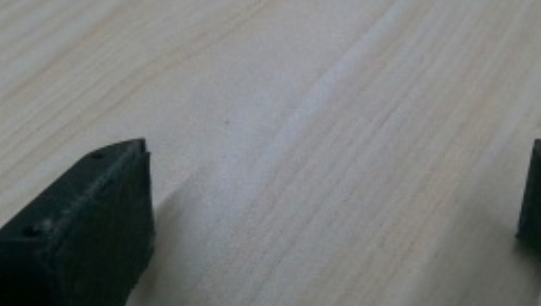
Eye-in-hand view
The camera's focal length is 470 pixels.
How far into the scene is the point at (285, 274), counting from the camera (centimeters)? 10.0
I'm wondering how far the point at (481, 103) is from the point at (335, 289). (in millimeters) 60
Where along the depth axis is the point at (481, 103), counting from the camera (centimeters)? 11.6
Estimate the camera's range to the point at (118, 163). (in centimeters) 7.9
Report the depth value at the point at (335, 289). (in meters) 0.098
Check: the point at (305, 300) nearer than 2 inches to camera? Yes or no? No.
